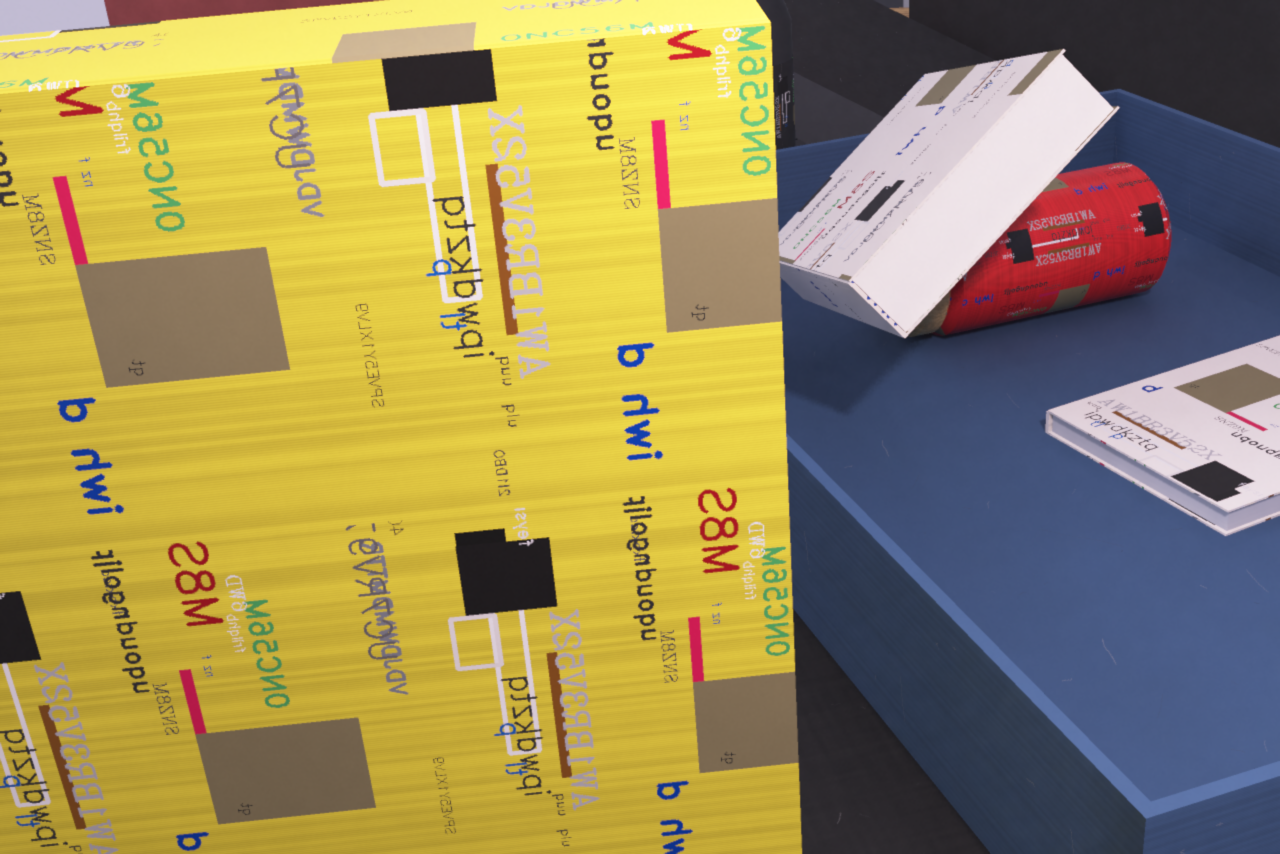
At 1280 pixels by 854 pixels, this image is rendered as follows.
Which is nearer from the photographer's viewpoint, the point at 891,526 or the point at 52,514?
the point at 52,514

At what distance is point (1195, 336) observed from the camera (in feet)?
2.759

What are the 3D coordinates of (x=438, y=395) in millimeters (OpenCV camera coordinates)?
(-41, -6, 313)

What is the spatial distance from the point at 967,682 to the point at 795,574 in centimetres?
14.3

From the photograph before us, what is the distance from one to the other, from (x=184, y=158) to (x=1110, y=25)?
1397 mm

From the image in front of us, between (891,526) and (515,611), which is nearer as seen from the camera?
(515,611)

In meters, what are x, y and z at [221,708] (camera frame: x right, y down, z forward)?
(-0.093, 0.062, 0.343)

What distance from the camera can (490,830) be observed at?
0.364 metres

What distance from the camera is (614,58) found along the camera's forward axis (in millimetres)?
285

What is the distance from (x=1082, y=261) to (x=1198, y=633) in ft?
0.974

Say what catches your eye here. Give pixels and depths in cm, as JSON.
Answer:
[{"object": "book", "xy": [937, 186], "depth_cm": 66.0}]

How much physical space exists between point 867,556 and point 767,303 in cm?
26.0

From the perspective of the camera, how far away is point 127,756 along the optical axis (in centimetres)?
34.7

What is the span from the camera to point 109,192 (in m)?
0.290

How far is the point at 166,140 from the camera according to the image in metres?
0.286

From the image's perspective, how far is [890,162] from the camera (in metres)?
0.761

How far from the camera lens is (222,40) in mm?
303

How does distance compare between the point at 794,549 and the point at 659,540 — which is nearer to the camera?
the point at 659,540
